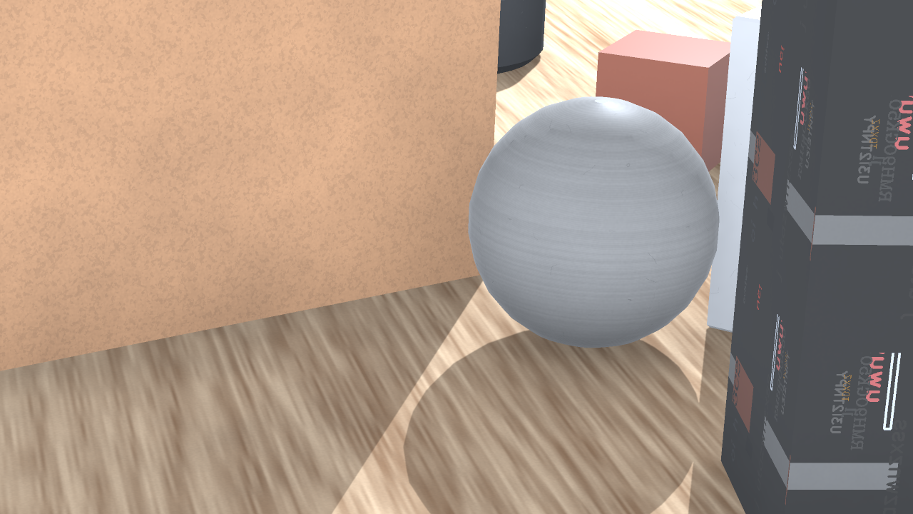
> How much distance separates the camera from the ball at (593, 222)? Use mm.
521 millimetres
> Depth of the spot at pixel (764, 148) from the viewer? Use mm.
453 millimetres
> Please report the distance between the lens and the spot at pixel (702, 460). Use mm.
495 millimetres
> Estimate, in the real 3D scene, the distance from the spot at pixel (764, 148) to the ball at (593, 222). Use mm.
77 millimetres
